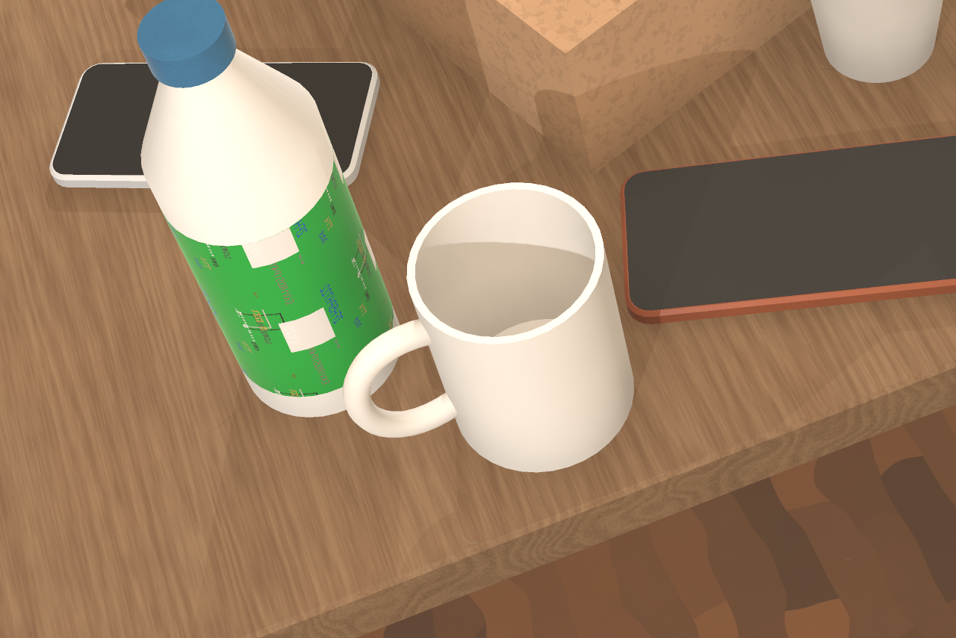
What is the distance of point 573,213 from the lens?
2.385 feet

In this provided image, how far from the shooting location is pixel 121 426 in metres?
0.813

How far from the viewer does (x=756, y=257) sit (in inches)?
31.20

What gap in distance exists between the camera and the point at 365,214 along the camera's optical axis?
2.798 feet

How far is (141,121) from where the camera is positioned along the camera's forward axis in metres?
0.896

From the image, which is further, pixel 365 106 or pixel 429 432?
pixel 365 106

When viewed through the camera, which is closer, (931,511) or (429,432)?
(429,432)

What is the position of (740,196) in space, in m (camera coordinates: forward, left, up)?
(0.811, -0.105, 0.049)

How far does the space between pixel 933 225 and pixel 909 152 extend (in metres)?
0.038

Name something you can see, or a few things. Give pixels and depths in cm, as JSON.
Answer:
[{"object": "mug", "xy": [506, 290], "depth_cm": 78.2}]

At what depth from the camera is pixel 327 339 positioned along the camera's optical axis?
0.761 m

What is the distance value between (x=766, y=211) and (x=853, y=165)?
4.0 centimetres

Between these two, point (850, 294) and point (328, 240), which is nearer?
point (328, 240)

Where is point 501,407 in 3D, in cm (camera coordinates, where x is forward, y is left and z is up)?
(73.0, -0.8, -3.2)

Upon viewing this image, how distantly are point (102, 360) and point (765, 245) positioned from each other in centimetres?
27.4

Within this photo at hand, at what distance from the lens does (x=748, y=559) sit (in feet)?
5.459

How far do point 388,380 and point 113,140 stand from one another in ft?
0.609

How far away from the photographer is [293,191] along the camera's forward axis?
0.698m
